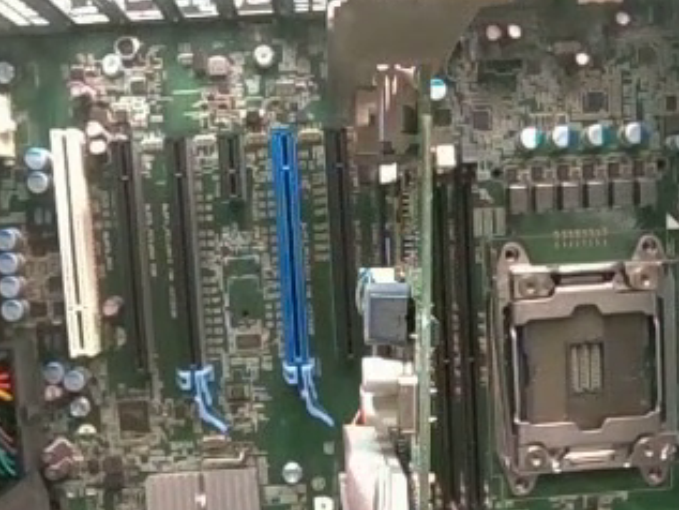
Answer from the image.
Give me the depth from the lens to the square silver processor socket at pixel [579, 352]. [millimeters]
337 millimeters
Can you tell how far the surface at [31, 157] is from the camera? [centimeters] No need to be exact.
32 centimeters
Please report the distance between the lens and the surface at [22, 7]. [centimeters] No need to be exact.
29 centimeters
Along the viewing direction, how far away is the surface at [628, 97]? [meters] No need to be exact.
0.34 meters
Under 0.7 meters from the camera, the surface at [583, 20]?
Yep
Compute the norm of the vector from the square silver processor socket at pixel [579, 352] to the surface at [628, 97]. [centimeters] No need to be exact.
10 centimeters
